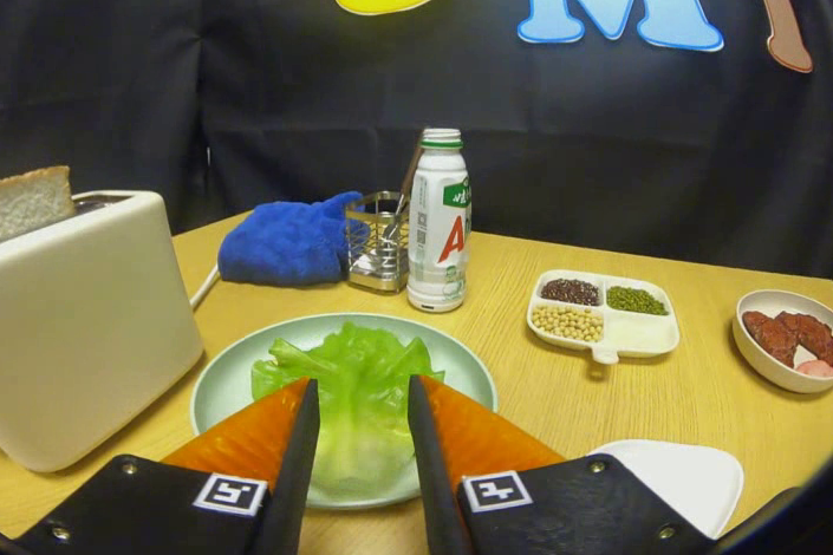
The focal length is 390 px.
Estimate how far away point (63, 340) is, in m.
0.17
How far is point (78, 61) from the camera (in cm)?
67.8
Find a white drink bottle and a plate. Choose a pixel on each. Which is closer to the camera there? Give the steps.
White drink bottle: at (438, 189), depth: about 35.3 cm
Plate: at (223, 384), depth: about 25.0 cm
Comparison: 25.0 < 35.3
Closer: plate
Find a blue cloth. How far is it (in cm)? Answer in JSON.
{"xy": [287, 246], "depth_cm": 46.9}
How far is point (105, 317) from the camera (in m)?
0.20
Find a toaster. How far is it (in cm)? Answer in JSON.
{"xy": [45, 317], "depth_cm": 15.6}
